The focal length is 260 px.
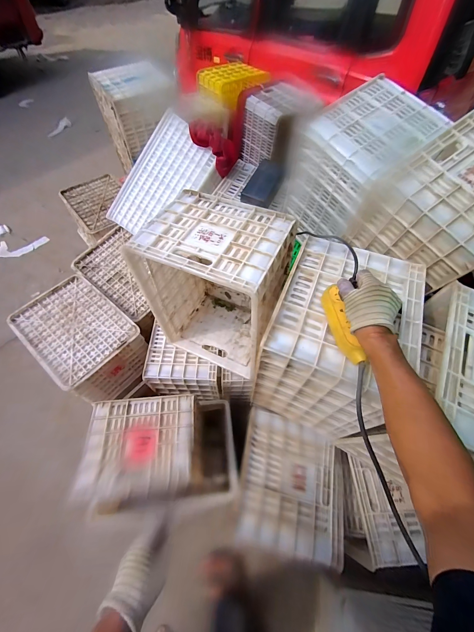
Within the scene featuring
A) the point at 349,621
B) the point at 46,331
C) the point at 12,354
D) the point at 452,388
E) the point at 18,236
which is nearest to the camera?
the point at 452,388

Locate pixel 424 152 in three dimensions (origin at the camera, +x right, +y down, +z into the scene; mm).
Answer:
(420, -366, 575)

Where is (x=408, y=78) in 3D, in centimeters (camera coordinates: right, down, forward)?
(78.5, -108.2, 116.9)

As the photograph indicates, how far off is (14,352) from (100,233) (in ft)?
2.844

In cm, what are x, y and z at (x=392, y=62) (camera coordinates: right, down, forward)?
(71.0, -115.5, 116.7)

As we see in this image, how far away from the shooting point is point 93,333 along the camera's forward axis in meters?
1.028

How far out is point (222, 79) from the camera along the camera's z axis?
1.360 meters

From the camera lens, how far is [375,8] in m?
1.107

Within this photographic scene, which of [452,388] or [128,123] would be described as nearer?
[452,388]

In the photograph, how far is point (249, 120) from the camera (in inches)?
51.03

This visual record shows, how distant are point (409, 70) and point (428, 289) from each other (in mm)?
1187

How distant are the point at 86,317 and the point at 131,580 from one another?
891 mm

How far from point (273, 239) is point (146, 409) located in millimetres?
718

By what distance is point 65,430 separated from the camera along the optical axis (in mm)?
1368

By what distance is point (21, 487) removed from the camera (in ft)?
4.301

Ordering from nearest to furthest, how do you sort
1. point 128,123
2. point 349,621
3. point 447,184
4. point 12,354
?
1. point 447,184
2. point 349,621
3. point 128,123
4. point 12,354

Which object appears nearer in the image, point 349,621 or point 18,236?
point 349,621

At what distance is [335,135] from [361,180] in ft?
0.441

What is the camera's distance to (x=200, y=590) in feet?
3.635

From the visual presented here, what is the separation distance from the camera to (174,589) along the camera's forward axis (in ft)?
3.587

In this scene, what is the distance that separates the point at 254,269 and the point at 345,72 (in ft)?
4.580

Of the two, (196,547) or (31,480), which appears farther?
(31,480)

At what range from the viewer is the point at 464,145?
609 millimetres
